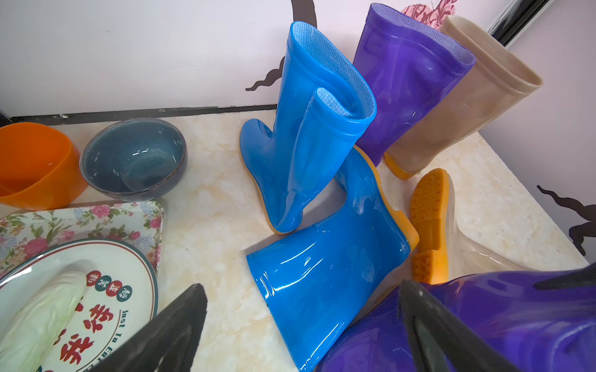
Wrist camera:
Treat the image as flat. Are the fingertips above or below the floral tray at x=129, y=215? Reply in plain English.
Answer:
The fingertips appear below the floral tray at x=129, y=215 in the image.
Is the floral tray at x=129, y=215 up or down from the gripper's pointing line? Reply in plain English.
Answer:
It's down.
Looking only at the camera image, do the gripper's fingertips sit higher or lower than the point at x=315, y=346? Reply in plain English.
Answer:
In the camera image, the gripper's fingertips appear higher than the point at x=315, y=346.
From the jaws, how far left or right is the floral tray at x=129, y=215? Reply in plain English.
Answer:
That's 0.277 metres to the left.
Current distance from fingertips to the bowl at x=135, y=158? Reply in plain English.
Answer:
0.405 metres, roughly.
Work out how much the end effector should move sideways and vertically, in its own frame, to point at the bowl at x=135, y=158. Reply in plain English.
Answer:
The gripper should go 0.289 metres to the left and 0.048 metres down.
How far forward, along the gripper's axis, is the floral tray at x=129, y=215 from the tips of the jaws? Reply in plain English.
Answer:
About 0.213 metres.
